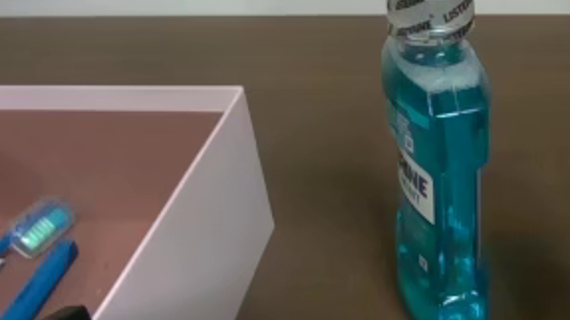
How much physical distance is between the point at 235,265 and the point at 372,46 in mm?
302

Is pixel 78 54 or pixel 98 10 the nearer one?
pixel 78 54

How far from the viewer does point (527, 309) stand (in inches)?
11.82

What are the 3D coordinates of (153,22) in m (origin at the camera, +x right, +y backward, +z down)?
(-0.132, -0.690, -0.142)

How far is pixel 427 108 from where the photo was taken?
22.3 centimetres

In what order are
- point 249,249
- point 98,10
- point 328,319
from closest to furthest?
point 328,319 → point 249,249 → point 98,10

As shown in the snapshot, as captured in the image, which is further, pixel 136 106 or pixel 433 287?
pixel 136 106

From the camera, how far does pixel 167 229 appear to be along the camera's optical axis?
26.0cm

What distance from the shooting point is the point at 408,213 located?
0.270 metres

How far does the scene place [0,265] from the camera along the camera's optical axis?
1.291 ft

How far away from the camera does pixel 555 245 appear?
33.1 cm

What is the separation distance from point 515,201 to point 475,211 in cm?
12.9

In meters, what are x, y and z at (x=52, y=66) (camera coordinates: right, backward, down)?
(-0.207, -0.630, -0.087)

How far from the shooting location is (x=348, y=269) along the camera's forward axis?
345mm

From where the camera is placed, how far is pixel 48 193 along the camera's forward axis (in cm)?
41.7

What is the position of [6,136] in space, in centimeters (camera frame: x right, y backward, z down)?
(-15.2, -39.4, -1.5)

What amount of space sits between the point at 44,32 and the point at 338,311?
1.685ft

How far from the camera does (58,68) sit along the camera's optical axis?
624 millimetres

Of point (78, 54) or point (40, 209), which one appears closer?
point (40, 209)

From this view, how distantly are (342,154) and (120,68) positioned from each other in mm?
261

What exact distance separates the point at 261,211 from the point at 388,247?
0.071 m

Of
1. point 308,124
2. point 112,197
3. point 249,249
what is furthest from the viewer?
point 308,124

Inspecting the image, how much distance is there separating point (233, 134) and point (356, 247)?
3.78 inches
